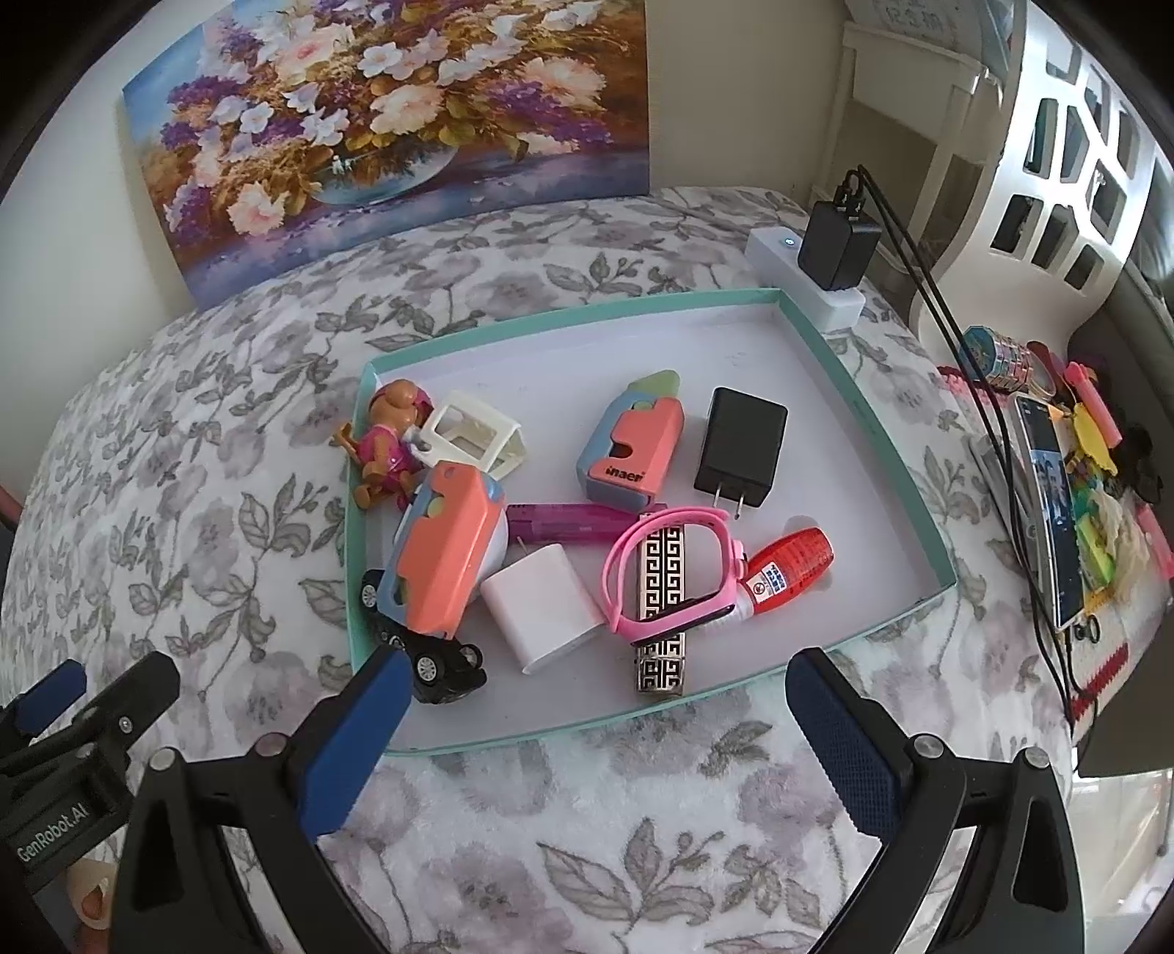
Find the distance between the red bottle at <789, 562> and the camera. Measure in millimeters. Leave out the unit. 195
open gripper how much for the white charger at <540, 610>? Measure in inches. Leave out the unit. 1.6
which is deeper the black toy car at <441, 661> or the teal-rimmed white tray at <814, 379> teal-rimmed white tray
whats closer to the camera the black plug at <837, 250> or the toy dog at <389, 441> toy dog
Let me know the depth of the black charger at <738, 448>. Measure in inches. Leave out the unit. 8.4
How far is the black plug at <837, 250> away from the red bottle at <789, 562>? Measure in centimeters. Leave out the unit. 23.5
